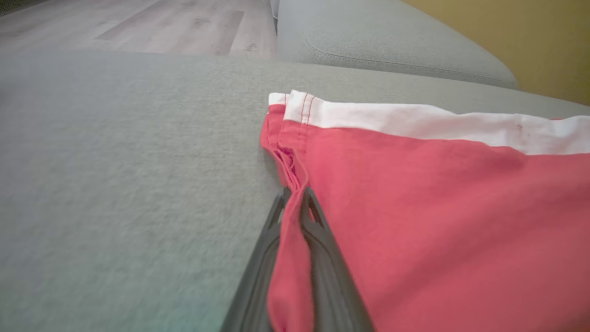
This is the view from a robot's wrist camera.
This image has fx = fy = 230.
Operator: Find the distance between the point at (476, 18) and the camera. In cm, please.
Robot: 69.8 cm
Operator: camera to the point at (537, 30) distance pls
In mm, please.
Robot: 523 mm
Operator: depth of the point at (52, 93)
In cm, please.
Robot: 17.0 cm
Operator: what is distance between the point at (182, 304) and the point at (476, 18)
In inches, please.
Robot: 41.1 in
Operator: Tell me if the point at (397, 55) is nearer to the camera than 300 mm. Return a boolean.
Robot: false
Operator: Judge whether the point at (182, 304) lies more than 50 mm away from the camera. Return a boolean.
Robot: true
